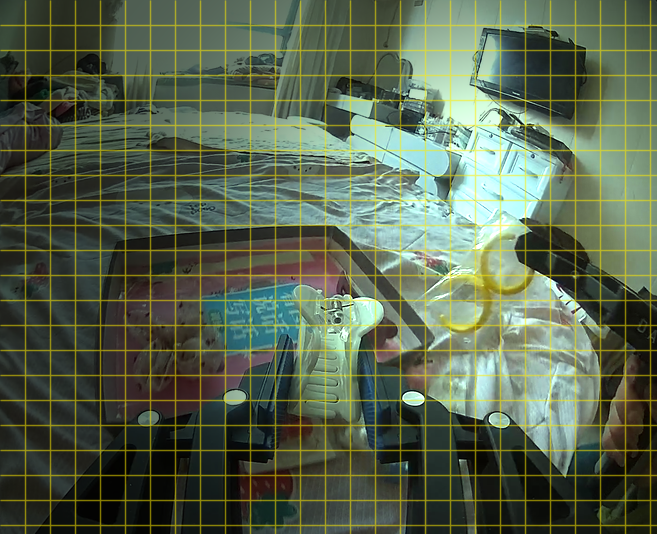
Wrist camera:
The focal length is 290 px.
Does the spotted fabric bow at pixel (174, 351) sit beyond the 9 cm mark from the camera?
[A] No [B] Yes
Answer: B
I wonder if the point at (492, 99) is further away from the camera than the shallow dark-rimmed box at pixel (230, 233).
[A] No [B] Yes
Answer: B
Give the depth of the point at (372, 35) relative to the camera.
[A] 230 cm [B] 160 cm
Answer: A
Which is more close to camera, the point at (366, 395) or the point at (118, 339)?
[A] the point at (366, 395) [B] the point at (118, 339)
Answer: A
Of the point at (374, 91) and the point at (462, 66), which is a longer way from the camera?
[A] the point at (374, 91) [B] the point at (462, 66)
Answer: A
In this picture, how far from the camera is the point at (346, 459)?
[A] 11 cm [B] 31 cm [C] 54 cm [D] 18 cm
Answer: D
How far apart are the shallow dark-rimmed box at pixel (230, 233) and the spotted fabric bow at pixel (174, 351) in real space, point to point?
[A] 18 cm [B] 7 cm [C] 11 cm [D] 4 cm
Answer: A
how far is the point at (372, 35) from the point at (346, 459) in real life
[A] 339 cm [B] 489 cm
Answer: A
